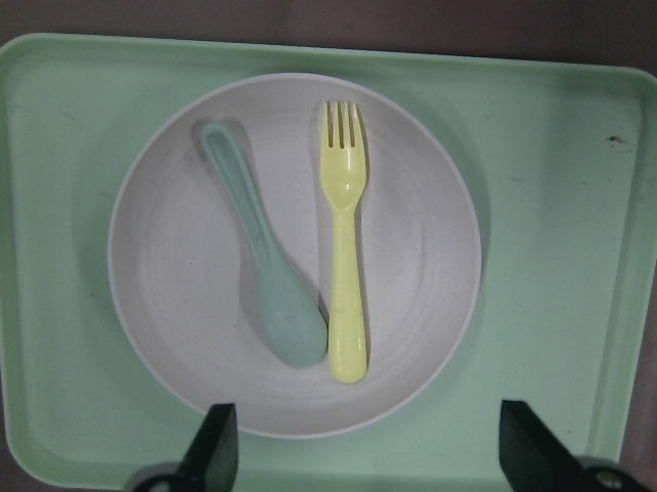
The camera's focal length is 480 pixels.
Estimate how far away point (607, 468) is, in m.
0.108
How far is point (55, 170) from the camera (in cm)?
26.6
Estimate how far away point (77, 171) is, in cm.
26.6
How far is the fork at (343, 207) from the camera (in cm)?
27.5
